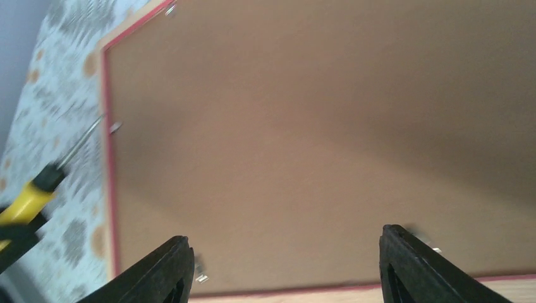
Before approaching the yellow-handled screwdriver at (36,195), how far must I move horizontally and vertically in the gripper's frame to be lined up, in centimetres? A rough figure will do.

16 cm to the left; 3 cm down

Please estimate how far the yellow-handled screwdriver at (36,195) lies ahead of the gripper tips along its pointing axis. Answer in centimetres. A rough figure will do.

about 7 cm

